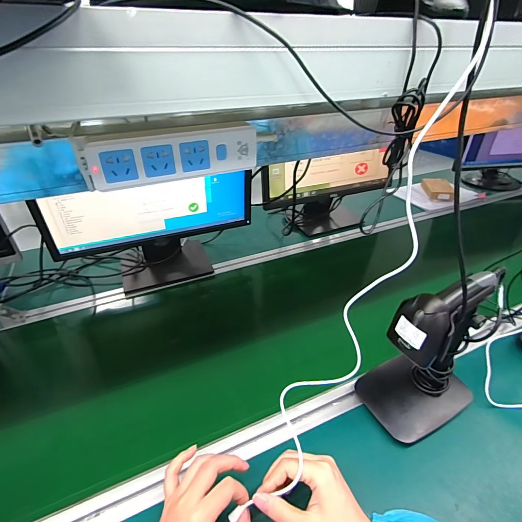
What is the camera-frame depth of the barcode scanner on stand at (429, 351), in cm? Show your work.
Edge pixels: (501, 267), (402, 443)
True size across the view ≈ 29.6 cm
Size in the image = sqrt((501 - 402)^2 + (443 - 267)^2) = 202 px
Focal length ≈ 320 px
Distance = focal length * true size / size in the image = 320 * 29.6 / 202 = 46.9 cm
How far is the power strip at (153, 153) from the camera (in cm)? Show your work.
Edge pixels: (78, 165), (256, 149)
True size across the view ≈ 20.6 cm
Size in the image = sqrt((256 - 78)^2 + (165 - 149)^2) = 179 px
Distance = focal length * true size / size in the image = 320 * 20.6 / 179 = 36.8 cm
